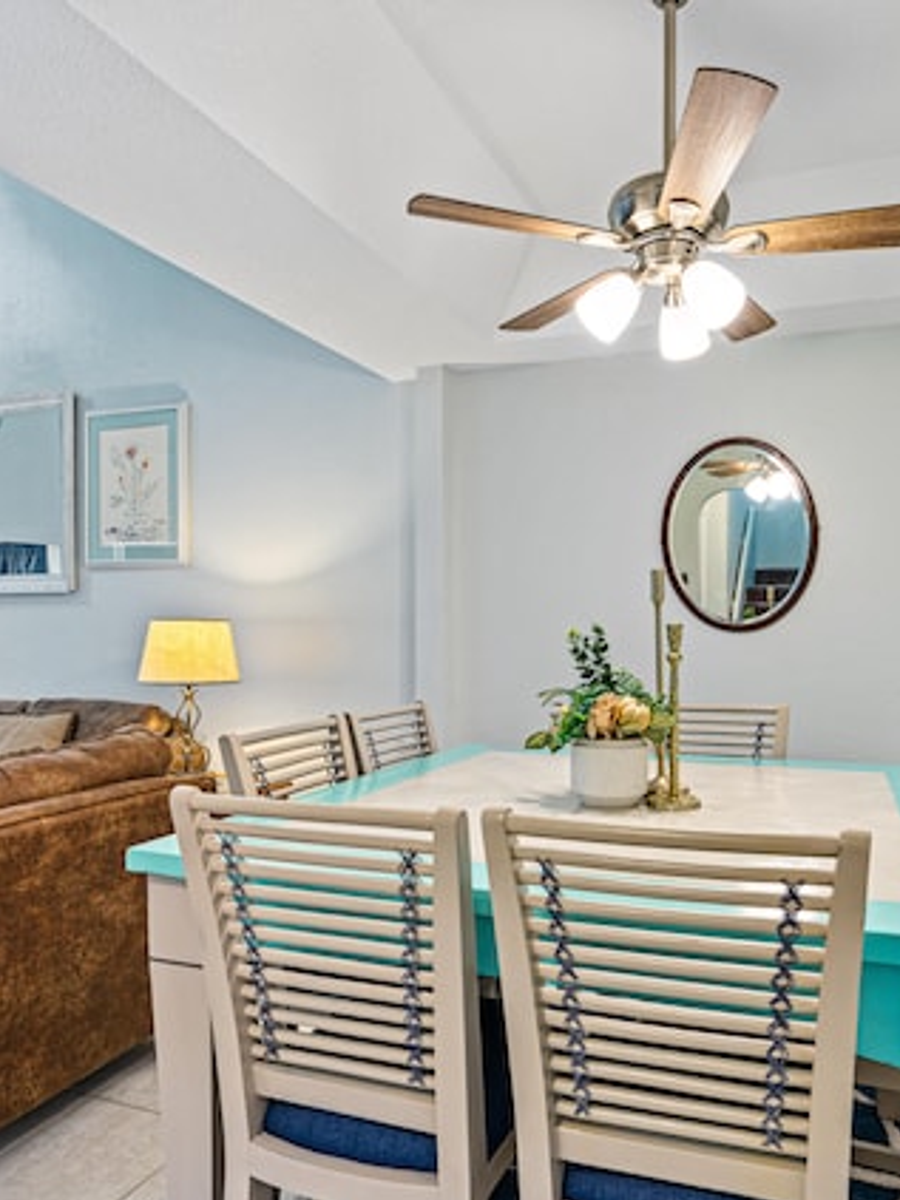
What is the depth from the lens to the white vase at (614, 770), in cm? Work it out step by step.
Edge pixels: (570, 774), (649, 774)
True size across the line of sight ≈ 16.5 cm
Size in pixels = 649 - 570 = 79 px
Focal length ≈ 890 px
Depth = focal length × true size / size in pixels = 890 × 16.5 / 79 = 185.9 cm
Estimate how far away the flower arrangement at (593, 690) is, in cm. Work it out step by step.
Edge pixels: (527, 735), (667, 735)
True size across the line of sight ≈ 29.3 cm
Size in pixels = 667 - 527 = 140 px
Depth = focal length × true size / size in pixels = 890 × 29.3 / 140 = 186.3 cm
